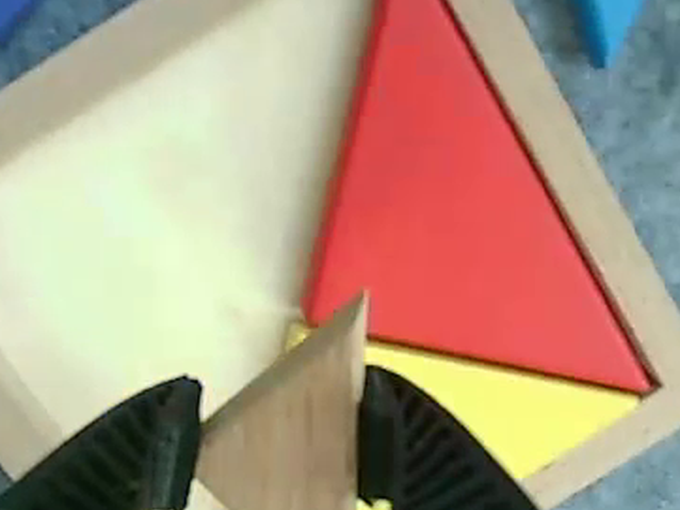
The direct distance between the red triangle at (453, 219) and the wooden triangle at (291, 454) works out to 5.8 cm.
The distance between the camera and the wooden triangle at (291, 454) comes out to 11.3 cm.
From the viewpoint of this photo, the spot at (291, 407) is 11.4 cm away.
The spot at (453, 113) and the spot at (560, 23) sit about 2.9 cm from each other.
From the viewpoint of this photo, the red triangle at (453, 219) is 15.3 cm away.
In this image, the depth of the spot at (106, 228) is roughly 15.2 cm.
